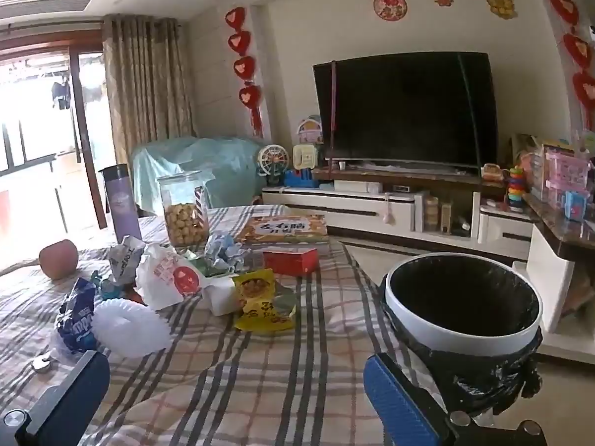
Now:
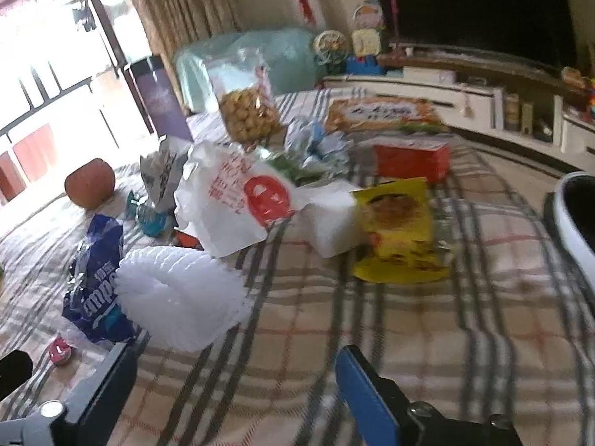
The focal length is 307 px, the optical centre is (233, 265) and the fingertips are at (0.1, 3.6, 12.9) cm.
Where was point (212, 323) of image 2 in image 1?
[149, 343]
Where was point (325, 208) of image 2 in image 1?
[217, 287]
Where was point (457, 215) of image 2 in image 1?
[308, 293]
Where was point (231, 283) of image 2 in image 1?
[162, 324]
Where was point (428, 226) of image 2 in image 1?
[272, 295]
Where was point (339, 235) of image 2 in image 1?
[224, 303]
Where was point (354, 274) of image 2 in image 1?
[235, 326]
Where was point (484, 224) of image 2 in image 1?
[325, 296]
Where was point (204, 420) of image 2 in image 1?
[140, 395]
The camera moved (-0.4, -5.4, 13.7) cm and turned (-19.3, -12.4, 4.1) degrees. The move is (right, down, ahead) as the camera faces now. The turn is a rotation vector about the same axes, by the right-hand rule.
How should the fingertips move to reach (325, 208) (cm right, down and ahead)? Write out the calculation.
In image 1: (217, 287)
Lens distortion: too large to triangulate
Depth ≈ 18.8 cm
Right of the camera ≈ 5.9 cm
Down from the camera ≈ -3.7 cm
From the fingertips = (right, down, depth) − fingertips = (5.9, -3.7, 18.8) − (0.1, 3.6, 12.9) = (5.8, -7.3, 5.9) cm
Is that point where the fingertips would close? no
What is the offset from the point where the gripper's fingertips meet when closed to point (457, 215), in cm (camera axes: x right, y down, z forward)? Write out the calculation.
In image 1: (308, 293)
Lens distortion: too large to triangulate
Depth ≈ 17.4 cm
Right of the camera ≈ 16.0 cm
Down from the camera ≈ -3.6 cm
From the fingertips = (right, down, depth) − fingertips = (16.0, -3.6, 17.4) − (0.1, 3.6, 12.9) = (15.9, -7.2, 4.5) cm
Is that point where the fingertips would close? no
